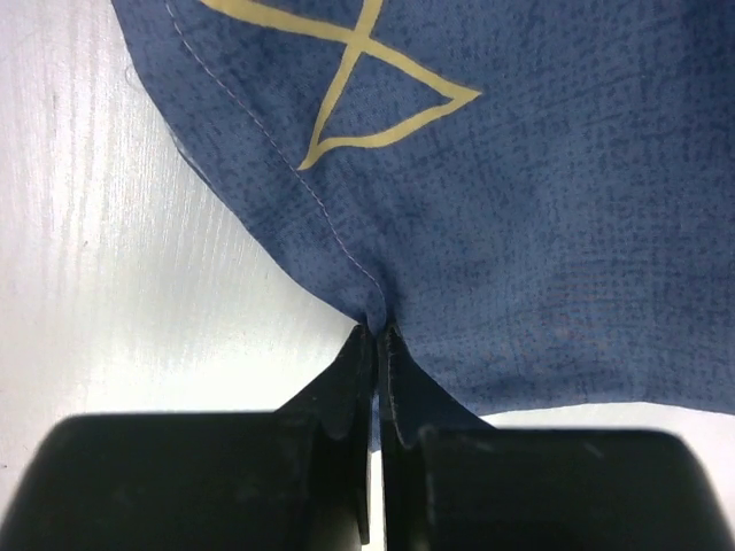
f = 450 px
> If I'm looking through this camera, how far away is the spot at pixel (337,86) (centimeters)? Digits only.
11
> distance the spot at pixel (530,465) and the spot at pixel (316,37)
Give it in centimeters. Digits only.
10
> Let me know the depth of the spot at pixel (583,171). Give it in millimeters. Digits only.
115
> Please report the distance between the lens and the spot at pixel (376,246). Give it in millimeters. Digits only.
128
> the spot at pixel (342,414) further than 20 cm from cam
No
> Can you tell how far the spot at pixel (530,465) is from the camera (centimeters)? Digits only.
3
